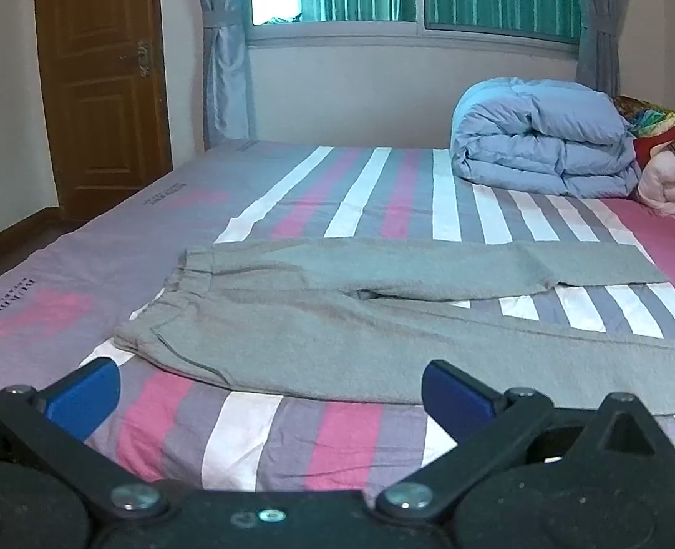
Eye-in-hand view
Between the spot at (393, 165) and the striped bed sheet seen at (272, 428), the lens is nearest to the striped bed sheet seen at (272, 428).
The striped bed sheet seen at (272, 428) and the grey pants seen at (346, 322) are 19.3 cm apart.
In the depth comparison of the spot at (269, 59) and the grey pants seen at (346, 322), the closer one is the grey pants seen at (346, 322).
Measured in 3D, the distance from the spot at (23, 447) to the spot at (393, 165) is 132.9 cm.
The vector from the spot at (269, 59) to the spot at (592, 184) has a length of 141.7 cm.
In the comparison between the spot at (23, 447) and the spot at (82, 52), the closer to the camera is the spot at (23, 447).
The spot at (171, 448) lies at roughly 40.3 cm from the camera.
